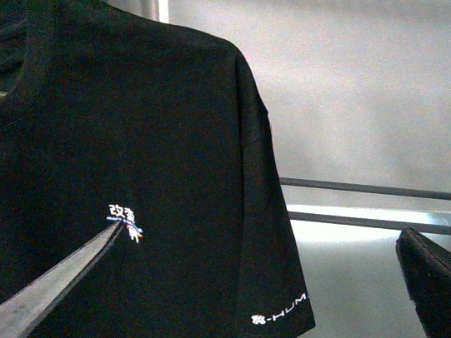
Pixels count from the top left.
In order to align with the black T-shirt at (x=128, y=134), should the arm translate left or right?

left

How far should I advance the hand so its fingertips are level with the black T-shirt at (x=128, y=134) (m)? Leave out the unit.

0.17

